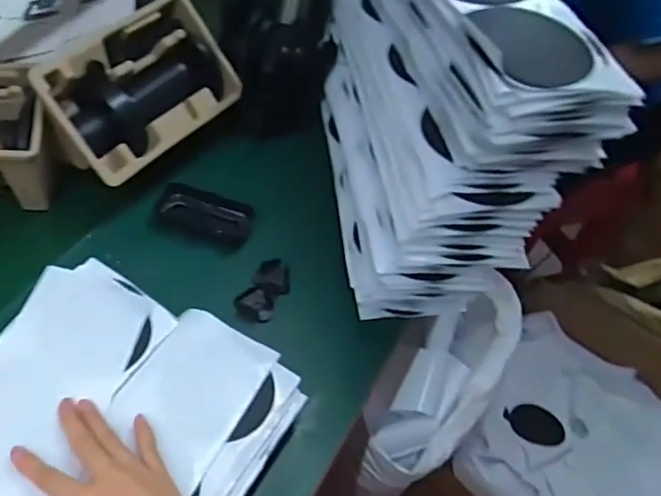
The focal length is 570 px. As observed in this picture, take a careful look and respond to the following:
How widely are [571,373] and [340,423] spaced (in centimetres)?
82.7

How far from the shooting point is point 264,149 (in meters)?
0.737

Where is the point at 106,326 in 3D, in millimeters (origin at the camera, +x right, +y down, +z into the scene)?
(-198, 69, 472)

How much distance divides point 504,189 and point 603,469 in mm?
841

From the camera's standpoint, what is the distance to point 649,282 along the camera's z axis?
137.3 centimetres

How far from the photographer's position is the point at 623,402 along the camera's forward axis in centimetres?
120.4

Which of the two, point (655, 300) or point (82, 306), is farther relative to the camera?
point (655, 300)

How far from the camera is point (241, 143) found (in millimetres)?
738

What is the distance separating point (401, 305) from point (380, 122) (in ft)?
0.625

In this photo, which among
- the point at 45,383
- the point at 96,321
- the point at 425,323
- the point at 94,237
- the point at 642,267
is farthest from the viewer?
the point at 642,267

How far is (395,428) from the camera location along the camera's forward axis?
0.854m

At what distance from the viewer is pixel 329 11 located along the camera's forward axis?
74.7cm

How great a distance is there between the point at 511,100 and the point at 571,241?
3.981 ft

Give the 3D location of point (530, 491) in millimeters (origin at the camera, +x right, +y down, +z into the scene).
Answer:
(341, 432, 1071)

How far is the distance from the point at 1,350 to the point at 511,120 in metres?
0.431

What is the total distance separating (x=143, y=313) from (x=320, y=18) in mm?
471

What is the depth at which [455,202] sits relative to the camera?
1.555 feet

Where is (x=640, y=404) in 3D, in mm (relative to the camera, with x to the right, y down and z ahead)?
(586, 306, 1219)

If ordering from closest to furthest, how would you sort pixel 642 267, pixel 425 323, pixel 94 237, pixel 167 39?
pixel 94 237
pixel 167 39
pixel 425 323
pixel 642 267

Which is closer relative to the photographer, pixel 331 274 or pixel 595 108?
pixel 595 108

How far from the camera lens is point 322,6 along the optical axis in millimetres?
749

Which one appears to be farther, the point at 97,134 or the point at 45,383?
the point at 97,134

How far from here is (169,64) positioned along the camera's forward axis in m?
0.681
